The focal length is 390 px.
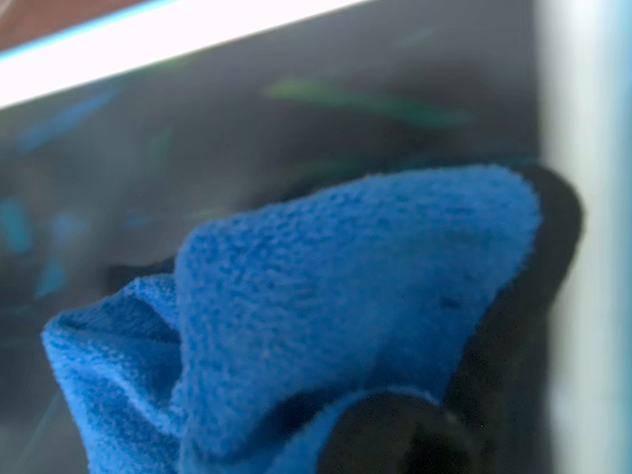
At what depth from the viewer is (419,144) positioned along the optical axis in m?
0.080

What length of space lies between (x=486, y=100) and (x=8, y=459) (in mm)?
184

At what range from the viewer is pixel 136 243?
0.334ft

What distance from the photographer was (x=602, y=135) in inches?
2.83

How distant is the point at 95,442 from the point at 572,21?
12.4 centimetres

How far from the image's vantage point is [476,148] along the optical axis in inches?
3.06

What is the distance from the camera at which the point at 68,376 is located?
0.089 meters

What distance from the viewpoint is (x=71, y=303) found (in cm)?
11.1

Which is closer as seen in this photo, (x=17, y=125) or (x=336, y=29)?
(x=336, y=29)

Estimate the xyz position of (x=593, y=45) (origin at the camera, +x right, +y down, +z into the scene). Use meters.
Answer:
(0.046, -0.030, 0.069)

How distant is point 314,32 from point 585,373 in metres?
0.084

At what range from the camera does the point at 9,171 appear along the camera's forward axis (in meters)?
0.107

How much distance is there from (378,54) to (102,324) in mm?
83

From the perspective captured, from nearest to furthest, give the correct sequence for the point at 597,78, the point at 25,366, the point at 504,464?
1. the point at 597,78
2. the point at 504,464
3. the point at 25,366

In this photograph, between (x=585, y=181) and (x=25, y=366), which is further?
(x=25, y=366)

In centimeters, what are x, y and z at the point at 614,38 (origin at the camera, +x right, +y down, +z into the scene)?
(4.9, -3.0, 6.9)

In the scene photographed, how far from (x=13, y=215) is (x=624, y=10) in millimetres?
149

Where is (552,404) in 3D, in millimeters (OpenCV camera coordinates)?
(49, 33, 86)

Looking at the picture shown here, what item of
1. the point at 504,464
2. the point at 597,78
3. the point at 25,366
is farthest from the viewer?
the point at 25,366

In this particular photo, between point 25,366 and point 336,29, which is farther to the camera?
point 25,366

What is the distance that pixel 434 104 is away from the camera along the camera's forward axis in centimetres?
7.8

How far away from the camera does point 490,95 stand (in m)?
0.076

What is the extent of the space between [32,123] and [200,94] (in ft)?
0.173
